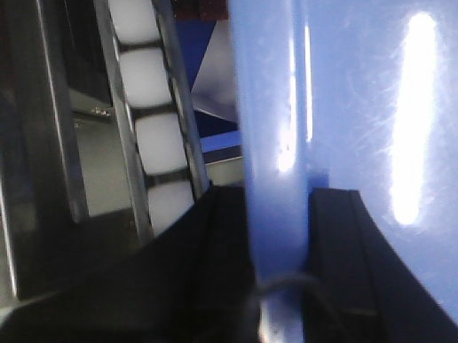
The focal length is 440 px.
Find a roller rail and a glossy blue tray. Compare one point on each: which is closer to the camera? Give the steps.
Roller rail: at (146, 82), depth ≈ 22.3 cm
Glossy blue tray: at (443, 109), depth ≈ 14.4 cm
Comparison: 14.4 < 22.3
Closer to the camera: glossy blue tray
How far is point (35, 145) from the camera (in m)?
0.223
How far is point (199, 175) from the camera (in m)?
0.223
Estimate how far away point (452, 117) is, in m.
0.145
